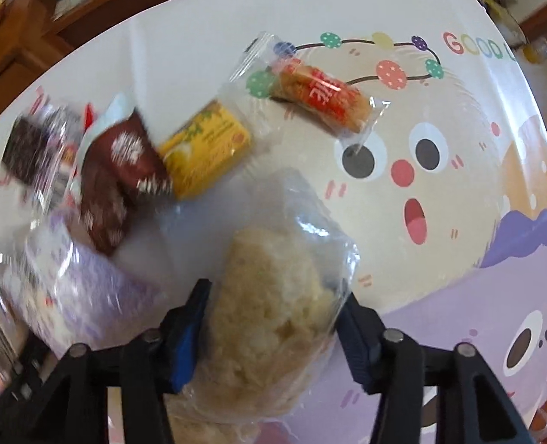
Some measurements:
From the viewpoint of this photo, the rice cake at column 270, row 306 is 3 in away.
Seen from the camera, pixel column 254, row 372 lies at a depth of 3 in.
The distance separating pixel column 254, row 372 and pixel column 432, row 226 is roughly 4 in.
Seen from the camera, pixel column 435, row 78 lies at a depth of 5 in.
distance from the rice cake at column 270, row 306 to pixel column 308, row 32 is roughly 6 in
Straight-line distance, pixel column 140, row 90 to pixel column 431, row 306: 8 in.
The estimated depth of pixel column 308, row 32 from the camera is 5 in.
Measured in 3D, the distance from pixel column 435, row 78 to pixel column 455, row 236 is 4 in.
